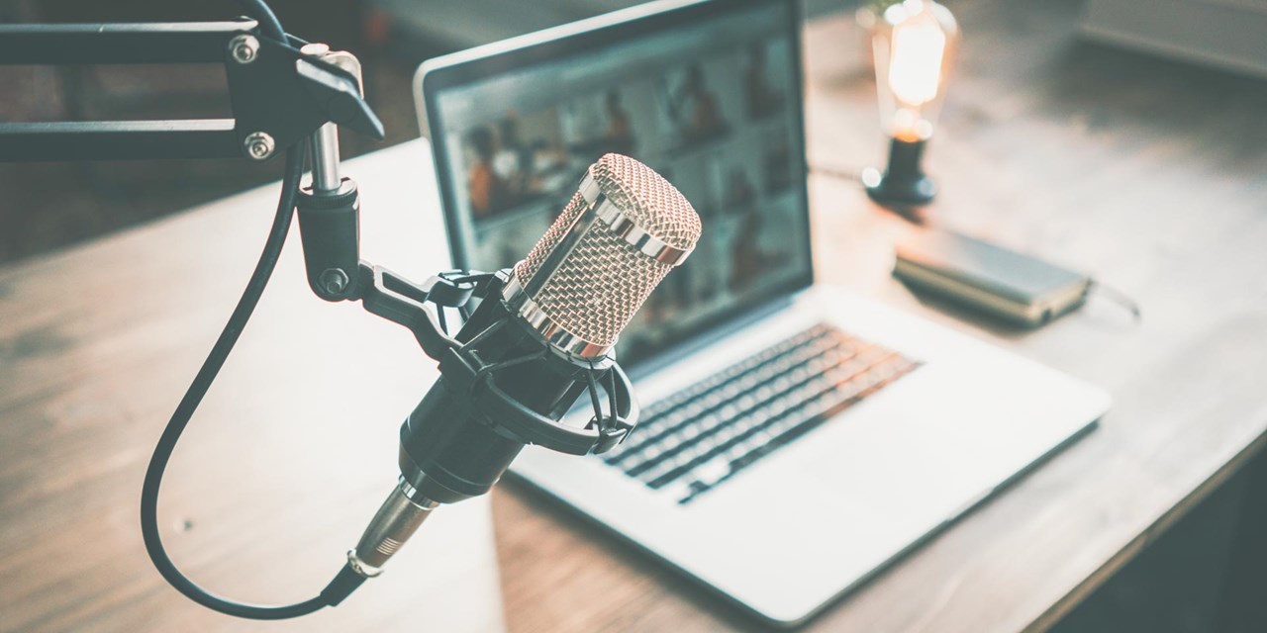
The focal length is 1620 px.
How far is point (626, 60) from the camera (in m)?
1.04
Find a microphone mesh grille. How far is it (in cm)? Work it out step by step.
Pixel: (609, 256)
Endpoints: (560, 324), (661, 177)
Size in the image = √((661 − 560)² + (324 − 177)²) = 178 px
Actual size ≈ 7.2 cm
Distance = focal length × actual size / size in the image = 1620 × 7.2 / 178 = 65.5 cm
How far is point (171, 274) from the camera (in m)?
1.22
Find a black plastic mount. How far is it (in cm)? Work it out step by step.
Pixel: (482, 372)
Endpoints: (362, 269), (619, 443)
Size in the image = √((619 − 362)² + (443 − 269)²) = 310 px
Actual size ≈ 12.6 cm
Distance = focal length × actual size / size in the image = 1620 × 12.6 / 310 = 65.8 cm
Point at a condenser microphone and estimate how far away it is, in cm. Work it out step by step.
Pixel: (537, 352)
Endpoints: (362, 577), (666, 181)
Size in the image = √((666 − 362)² + (577 − 181)²) = 499 px
Actual size ≈ 20.3 cm
Distance = focal length × actual size / size in the image = 1620 × 20.3 / 499 = 65.9 cm
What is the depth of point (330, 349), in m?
1.10
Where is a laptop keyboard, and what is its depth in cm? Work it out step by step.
Pixel: (752, 410)
Endpoints: (624, 471), (890, 349)
Size in the image = √((890 − 624)² + (471 − 349)²) = 293 px
Actual size ≈ 18.4 cm
Distance = focal length × actual size / size in the image = 1620 × 18.4 / 293 = 101.7 cm
